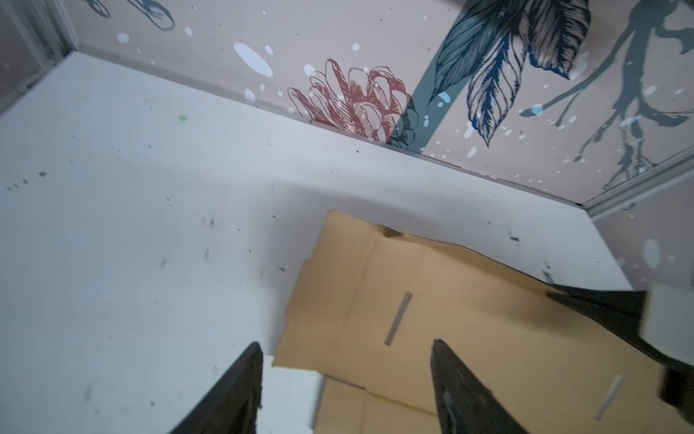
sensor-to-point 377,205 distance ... 0.40 metres
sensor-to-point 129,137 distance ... 0.31 metres
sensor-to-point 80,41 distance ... 0.37 metres
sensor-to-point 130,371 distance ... 0.21 metres
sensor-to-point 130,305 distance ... 0.23 metres
